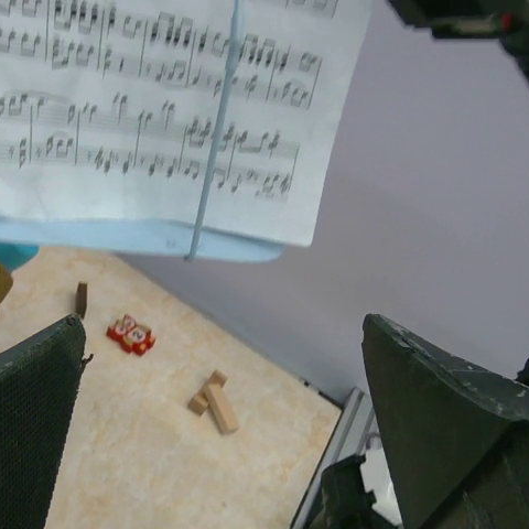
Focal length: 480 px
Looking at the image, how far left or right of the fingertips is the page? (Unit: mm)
82 mm left.
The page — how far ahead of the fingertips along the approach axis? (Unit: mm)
Around 86 mm.
